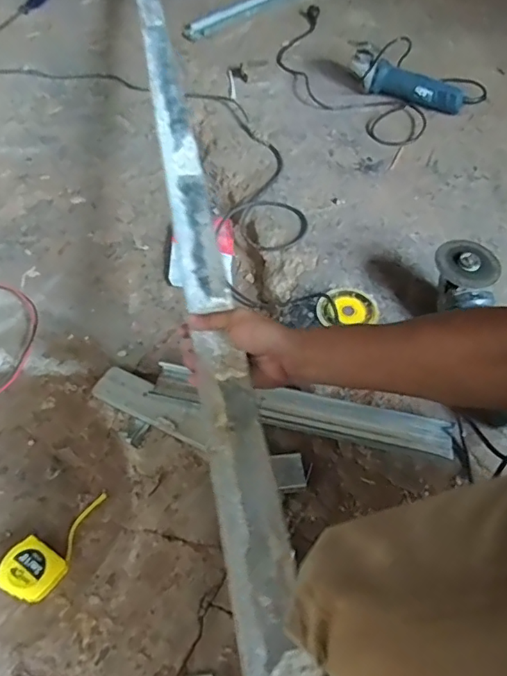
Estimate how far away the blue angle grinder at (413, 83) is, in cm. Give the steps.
Opposite edges: (351, 63), (460, 111)
Real size ≈ 26.6 cm
Apparent size = √((460 − 351)² + (111 − 63)²) = 119 px
Focal length ≈ 520 px
Distance from the camera = focal length × real size ÷ apparent size = 520 × 26.6 ÷ 119 = 116.2 cm
